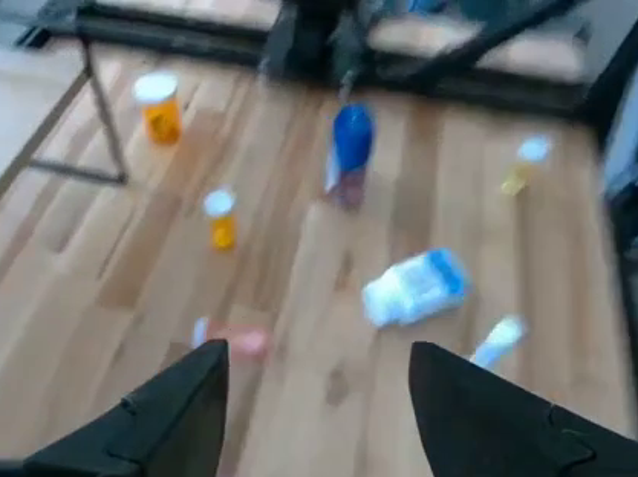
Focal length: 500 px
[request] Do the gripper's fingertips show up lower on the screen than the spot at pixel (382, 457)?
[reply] no
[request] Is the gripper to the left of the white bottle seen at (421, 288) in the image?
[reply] yes
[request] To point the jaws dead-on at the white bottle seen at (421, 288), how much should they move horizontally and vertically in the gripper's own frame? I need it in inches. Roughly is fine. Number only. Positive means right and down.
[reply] (4, 4)
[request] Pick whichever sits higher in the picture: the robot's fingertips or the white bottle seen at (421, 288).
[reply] the white bottle seen at (421, 288)
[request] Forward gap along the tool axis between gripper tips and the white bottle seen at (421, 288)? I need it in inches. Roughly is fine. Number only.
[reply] 12
